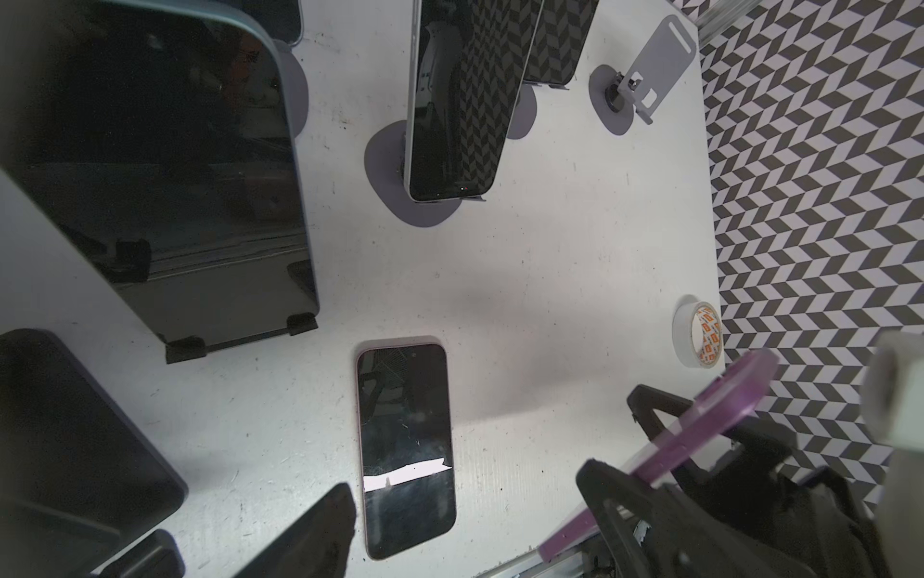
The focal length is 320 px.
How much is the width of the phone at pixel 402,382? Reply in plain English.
A grasp on the phone at pixel 402,382 requires a jaw opening of about 71 mm.
